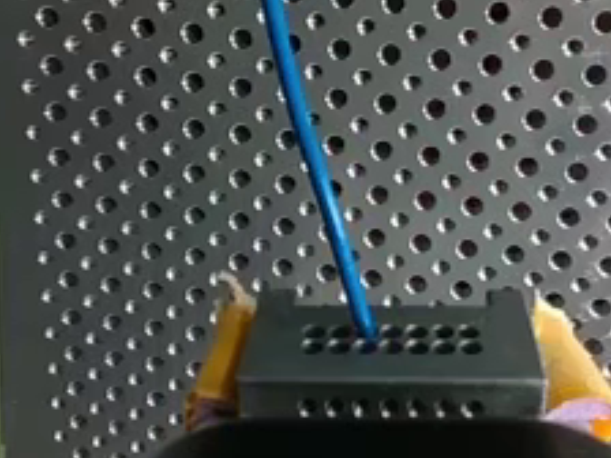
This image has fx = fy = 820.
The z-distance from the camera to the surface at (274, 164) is 350 millimetres.
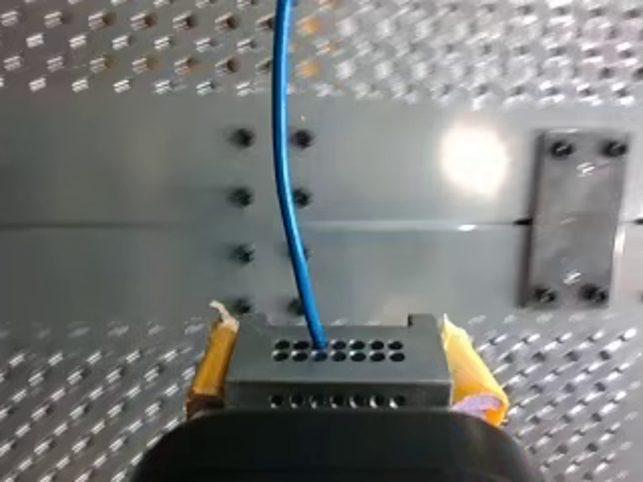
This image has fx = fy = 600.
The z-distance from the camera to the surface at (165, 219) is 318 millimetres.
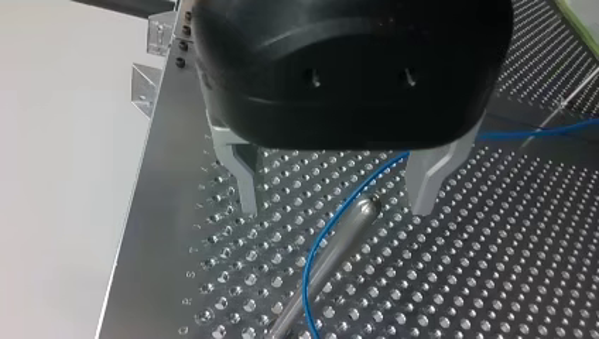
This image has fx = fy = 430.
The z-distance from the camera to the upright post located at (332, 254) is 210 millimetres.
